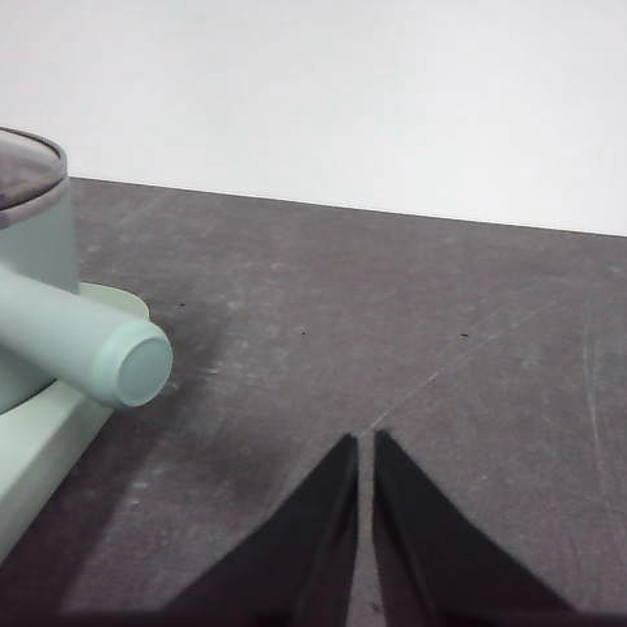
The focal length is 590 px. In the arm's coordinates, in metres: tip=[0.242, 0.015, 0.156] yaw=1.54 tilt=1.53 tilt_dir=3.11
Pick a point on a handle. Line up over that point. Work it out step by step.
Handle: at (107, 352)
Where the gripper would land: below the picture
Error right in the picture ≈ -0.083 m
Error up in the picture ≈ 0.069 m
Picture right, in the arm's axes = (cos(yaw), sin(yaw)) = (cos(1.54), sin(1.54)) = (0.031, 1.000)
Picture up, in the arm's axes = (-sin(yaw), cos(yaw)) = (-1.000, 0.031)
Move = error right · picture right + error up · picture up = -0.083 · (0.031, 1.000) + 0.069 · (-1.000, 0.031) = (-0.072, -0.081) m
New position = tip + move = (0.242, 0.015) + (-0.072, -0.081) = (0.170, -0.066) m
Distance to move = √((-0.072)² + (-0.081)²) = 0.108 m
Lined up already (within 0.02 m)? 0.108 ≥ 0.02, so no
